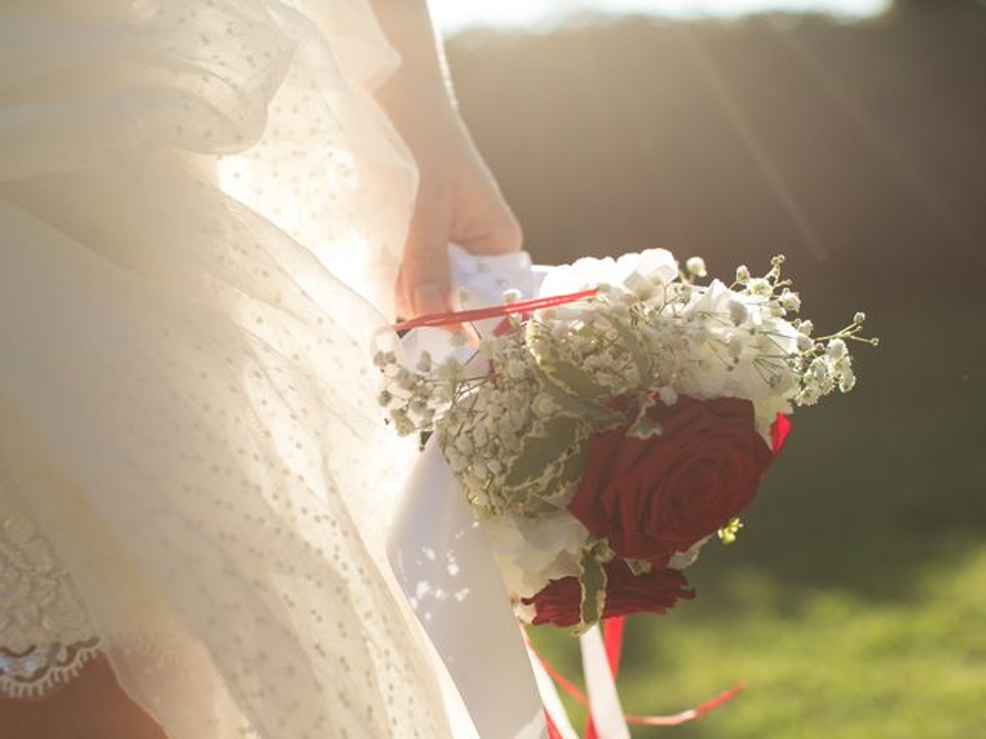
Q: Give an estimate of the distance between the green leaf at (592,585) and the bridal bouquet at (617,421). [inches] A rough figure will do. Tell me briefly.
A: Around 3 in.
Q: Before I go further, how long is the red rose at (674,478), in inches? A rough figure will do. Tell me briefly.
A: Approximately 4 in.
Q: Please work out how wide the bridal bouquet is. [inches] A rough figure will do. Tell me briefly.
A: roughly 8 in
